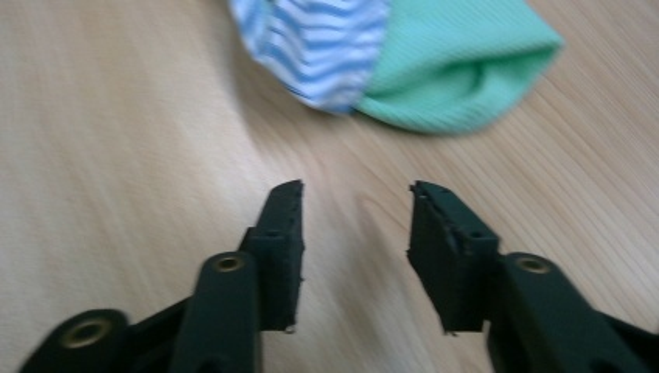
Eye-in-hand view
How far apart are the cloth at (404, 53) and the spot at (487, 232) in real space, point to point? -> 9.7 centimeters
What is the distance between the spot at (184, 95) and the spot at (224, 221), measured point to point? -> 5.3 centimeters
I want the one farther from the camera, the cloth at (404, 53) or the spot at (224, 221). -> the cloth at (404, 53)
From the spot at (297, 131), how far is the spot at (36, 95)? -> 9.2 centimeters
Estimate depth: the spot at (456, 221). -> 7.6 centimeters
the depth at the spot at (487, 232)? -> 7.1 centimeters
